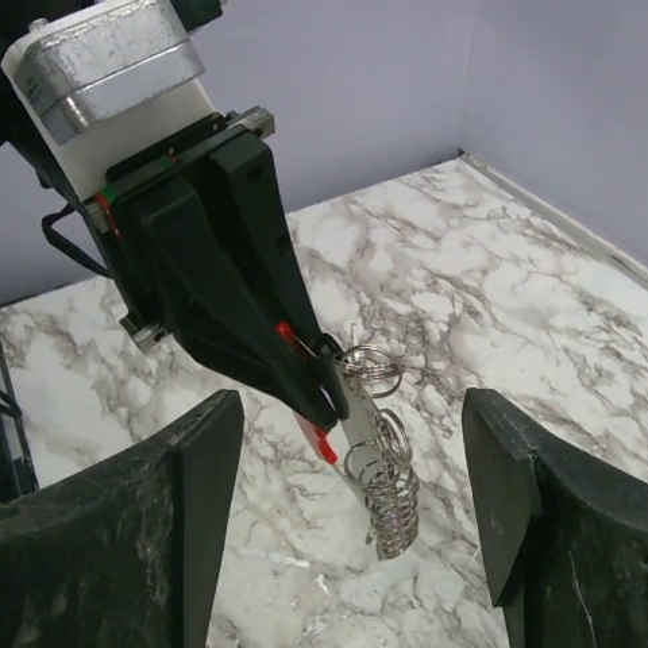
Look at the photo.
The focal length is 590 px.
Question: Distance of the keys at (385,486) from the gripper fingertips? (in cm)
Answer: 9.6 cm.

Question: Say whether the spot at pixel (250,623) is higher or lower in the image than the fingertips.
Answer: Lower.

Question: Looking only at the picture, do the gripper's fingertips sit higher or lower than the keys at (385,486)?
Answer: Higher.

